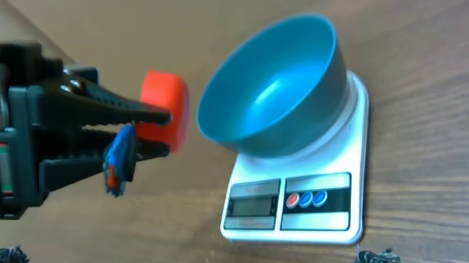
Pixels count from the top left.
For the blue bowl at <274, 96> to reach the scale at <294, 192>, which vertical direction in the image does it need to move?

down

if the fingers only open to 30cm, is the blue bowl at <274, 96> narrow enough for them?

yes

